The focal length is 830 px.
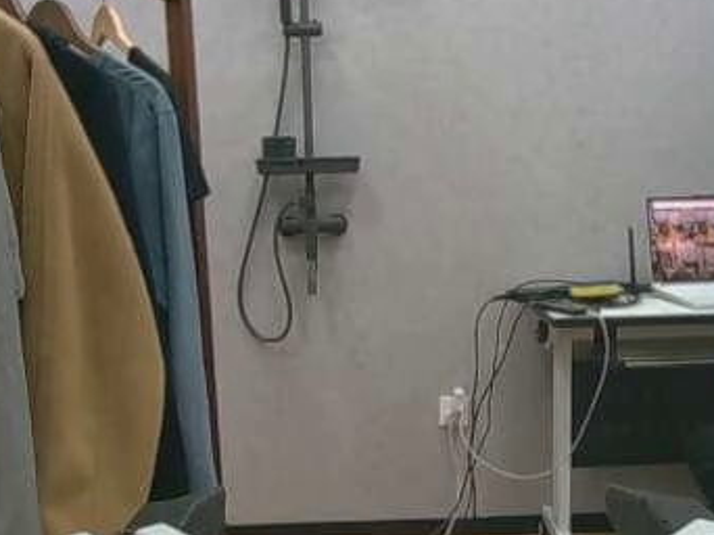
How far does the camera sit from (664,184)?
231.0cm

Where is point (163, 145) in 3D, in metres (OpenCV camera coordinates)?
(-0.255, -0.161, 1.106)

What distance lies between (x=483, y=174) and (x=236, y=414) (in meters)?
0.981

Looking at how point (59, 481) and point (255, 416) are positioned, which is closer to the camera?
point (59, 481)

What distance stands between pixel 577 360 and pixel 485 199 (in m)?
0.518

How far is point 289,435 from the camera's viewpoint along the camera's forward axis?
2.381 meters

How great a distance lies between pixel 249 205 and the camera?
232.4 cm

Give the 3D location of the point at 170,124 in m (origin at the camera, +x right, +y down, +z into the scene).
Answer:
(-0.246, -0.188, 1.104)

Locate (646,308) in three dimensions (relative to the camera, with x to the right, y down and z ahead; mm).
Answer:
(681, 97, 1915)

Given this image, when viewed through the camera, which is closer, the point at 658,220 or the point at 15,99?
the point at 15,99

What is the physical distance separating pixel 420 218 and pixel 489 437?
668 mm

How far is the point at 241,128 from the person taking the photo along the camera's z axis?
2.307m

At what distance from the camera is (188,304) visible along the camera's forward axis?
112.1cm

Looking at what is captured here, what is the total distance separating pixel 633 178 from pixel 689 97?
0.270 meters

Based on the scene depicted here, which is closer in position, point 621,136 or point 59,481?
point 59,481

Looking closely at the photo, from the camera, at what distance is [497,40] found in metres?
2.281

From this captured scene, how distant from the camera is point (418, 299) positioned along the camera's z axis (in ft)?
7.694

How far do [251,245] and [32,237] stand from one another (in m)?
1.475

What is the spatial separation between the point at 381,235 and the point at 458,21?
61.8 centimetres

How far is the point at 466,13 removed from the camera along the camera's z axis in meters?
2.276

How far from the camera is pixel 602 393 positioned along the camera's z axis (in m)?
2.145
